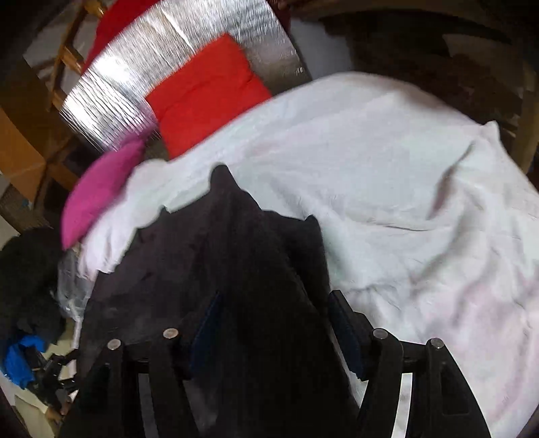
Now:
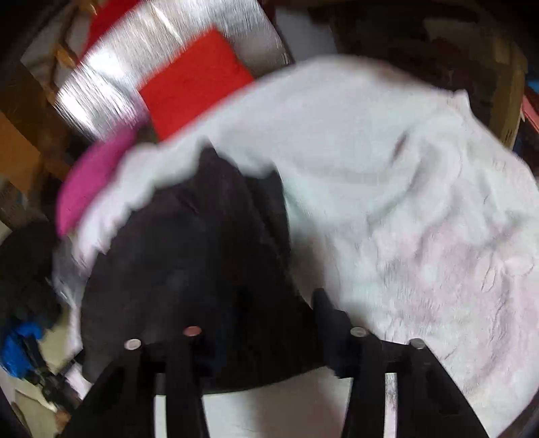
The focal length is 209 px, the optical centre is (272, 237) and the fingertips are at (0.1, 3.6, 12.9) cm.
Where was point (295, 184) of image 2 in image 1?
[334, 235]
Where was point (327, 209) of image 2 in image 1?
[370, 266]
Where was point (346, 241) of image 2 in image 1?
[389, 303]
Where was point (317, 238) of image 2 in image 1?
[359, 296]
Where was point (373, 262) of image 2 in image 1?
[415, 327]
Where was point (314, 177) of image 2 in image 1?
[350, 220]
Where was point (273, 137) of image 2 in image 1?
[301, 166]
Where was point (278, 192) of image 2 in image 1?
[313, 235]
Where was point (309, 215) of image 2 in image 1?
[351, 274]
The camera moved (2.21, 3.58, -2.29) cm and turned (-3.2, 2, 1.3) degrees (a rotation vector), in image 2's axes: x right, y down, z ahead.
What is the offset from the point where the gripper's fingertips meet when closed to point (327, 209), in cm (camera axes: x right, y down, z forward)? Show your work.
Match in image 1: (370, 266)
Lens distortion: small
Without the rotation = (370, 266) rotated by (3.2, -2, -1.3) degrees = (361, 252)
Shift in y = 252 - 209 = 43 px
Pixels from centre = 252 - 237 = 15 px
Depth = (focal length * move down - pixels from centre * move ahead) / shift = (209 * 3.58 - 15 * (-2.29)) / 43 = (748.22 - (-34.35)) / 43 = 782.57 / 43 = 18.2 cm
Right of the camera: about 5.0 cm
Down from the camera: about -2.5 cm
Offset = (right, down, depth) - fingertips = (5.0, -2.5, 18.2) - (0.1, 3.6, 12.9) = (4.9, -6.1, 5.3) cm
Is that point where the fingertips would close? no
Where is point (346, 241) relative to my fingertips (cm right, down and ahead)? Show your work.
Match in image 1: (389, 303)
Lens distortion: too large to triangulate
Estimated depth: about 16.0 cm
Right of the camera: about 5.9 cm
Down from the camera: about 0.3 cm
Offset = (right, down, depth) - fingertips = (5.9, 0.3, 16.0) - (0.1, 3.6, 12.9) = (5.8, -3.3, 3.1) cm
Is that point where the fingertips would close? no
